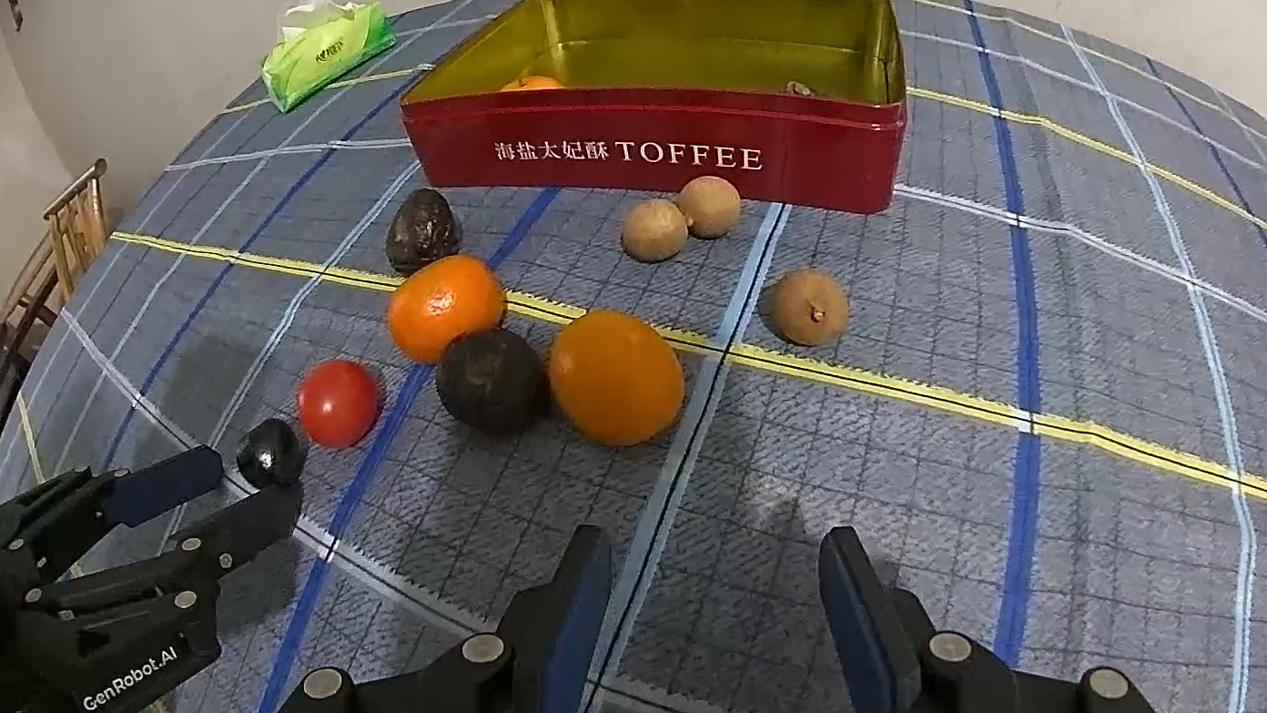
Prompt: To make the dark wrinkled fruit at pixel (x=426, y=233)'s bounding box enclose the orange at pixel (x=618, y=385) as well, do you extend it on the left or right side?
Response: right

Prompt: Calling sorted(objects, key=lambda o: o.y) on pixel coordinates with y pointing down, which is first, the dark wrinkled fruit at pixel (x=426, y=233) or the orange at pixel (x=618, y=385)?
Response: the dark wrinkled fruit

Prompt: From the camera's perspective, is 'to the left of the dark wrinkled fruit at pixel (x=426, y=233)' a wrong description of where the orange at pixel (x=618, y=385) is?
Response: yes

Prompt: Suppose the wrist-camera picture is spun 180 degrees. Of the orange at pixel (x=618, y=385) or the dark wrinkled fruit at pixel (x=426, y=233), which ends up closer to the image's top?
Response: the orange

